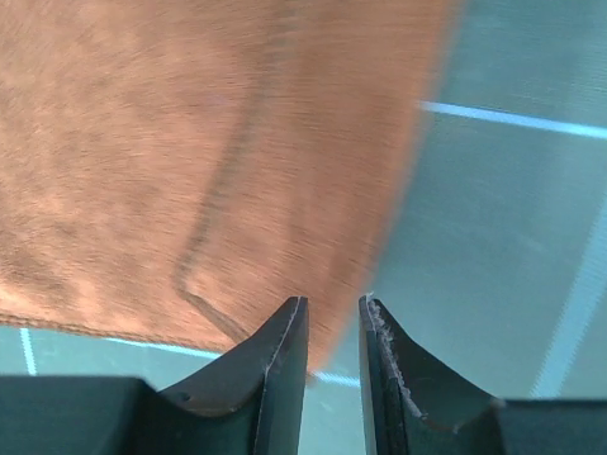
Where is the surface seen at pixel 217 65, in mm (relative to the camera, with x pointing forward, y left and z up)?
(156, 26, 49)

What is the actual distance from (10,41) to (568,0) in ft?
0.551

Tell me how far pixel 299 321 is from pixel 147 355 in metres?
0.107

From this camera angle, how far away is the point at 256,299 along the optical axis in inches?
7.31

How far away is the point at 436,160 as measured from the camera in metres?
0.153

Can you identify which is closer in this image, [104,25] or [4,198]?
[104,25]

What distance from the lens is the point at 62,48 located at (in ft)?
0.540

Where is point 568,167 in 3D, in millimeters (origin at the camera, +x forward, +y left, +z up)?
(146, -81, 18)

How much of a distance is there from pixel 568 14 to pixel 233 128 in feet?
0.336

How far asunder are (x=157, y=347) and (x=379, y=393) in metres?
0.136

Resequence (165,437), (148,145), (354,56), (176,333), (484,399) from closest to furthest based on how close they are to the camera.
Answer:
(165,437) → (484,399) → (354,56) → (148,145) → (176,333)

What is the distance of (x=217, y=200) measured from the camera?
0.174 metres

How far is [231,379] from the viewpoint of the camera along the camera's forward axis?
0.283ft

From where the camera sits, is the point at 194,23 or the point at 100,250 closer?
the point at 194,23

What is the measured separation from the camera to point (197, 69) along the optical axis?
0.519 ft

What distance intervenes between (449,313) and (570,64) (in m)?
0.088

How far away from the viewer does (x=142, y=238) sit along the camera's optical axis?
0.608 ft

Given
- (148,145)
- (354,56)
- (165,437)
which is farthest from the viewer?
(148,145)

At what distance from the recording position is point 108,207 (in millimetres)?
183

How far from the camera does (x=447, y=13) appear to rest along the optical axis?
0.138 meters

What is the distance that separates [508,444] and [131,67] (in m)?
0.161

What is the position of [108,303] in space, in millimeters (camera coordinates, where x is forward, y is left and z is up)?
(200, 77, -30)

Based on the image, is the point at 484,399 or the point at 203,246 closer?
the point at 484,399
